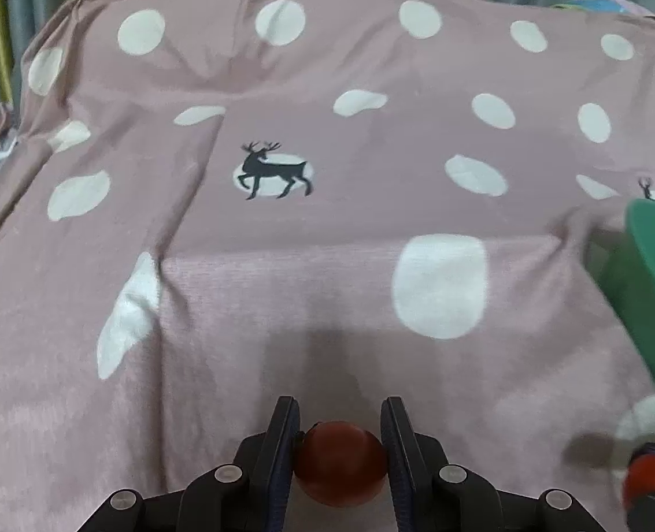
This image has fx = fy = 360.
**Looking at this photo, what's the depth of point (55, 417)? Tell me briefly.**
137 mm from the camera.

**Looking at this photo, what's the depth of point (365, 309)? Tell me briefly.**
196 mm from the camera.

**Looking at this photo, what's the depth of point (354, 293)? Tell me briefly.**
195 mm from the camera.

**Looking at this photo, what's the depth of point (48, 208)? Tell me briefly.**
255 mm from the camera.

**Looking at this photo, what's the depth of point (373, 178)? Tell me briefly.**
302 mm from the camera.

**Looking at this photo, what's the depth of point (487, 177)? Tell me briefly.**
331 mm from the camera.

